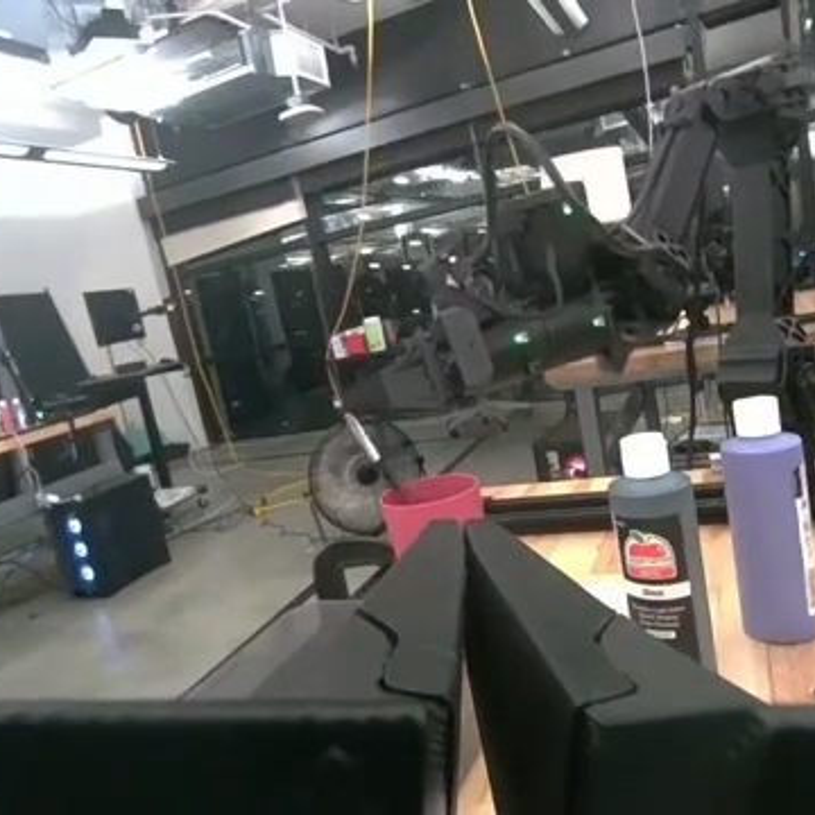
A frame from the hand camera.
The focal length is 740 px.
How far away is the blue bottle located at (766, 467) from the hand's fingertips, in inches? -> 16.7 in
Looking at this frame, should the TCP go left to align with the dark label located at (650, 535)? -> No
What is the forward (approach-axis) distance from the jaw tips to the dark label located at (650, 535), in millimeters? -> 289 mm
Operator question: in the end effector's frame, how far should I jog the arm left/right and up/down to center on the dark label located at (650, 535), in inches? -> Right by 5.3 in, down by 6.3 in
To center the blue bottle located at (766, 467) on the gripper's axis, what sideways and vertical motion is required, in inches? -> Right by 8.7 in, down by 5.4 in
